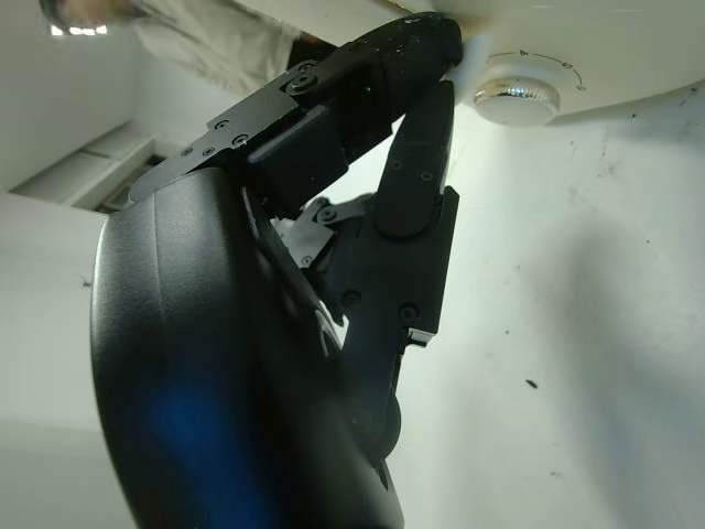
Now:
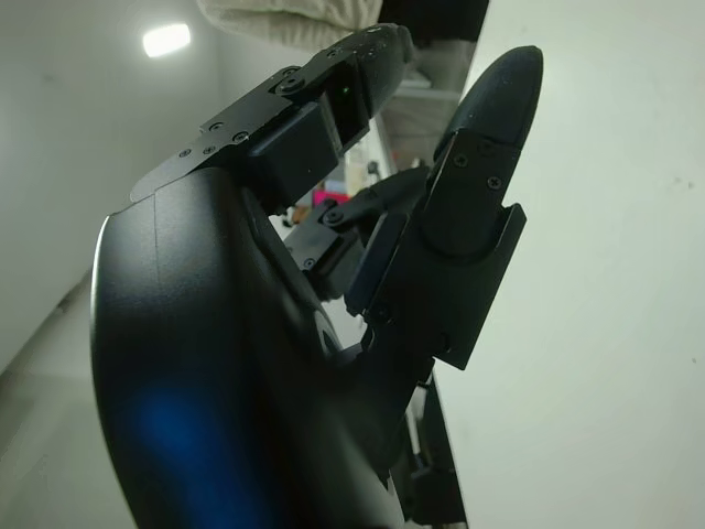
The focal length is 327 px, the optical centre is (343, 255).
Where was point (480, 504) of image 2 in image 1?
out of view
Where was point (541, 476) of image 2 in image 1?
out of view
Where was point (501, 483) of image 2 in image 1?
out of view
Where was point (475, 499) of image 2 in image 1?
out of view
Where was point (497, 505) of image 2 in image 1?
out of view
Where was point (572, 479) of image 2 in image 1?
out of view
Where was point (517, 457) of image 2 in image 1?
out of view
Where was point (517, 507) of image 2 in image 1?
out of view
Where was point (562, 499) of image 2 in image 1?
out of view
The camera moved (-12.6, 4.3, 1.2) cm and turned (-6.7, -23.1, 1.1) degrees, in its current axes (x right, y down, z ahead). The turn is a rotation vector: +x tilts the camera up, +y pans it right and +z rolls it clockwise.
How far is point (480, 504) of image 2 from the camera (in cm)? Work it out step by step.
In image 1: out of view, so can't triangulate
Depth by eye: about 40.3 cm
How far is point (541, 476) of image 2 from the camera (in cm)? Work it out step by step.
In image 1: out of view, so can't triangulate
Depth by eye: about 29.9 cm
